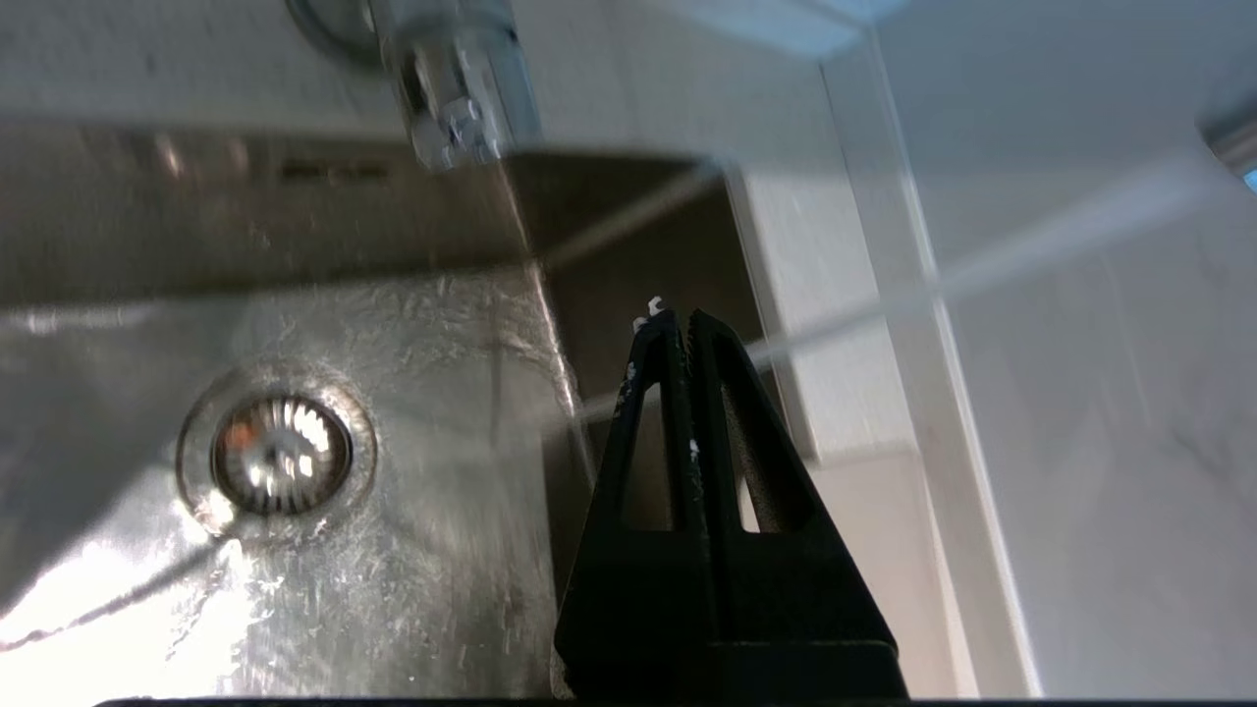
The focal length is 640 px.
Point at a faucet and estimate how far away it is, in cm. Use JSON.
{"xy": [452, 52], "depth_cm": 20.8}
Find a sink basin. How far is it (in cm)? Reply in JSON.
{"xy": [242, 271], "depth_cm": 37.7}
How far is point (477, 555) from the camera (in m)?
0.479
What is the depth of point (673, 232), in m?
0.463
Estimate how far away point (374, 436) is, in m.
0.448
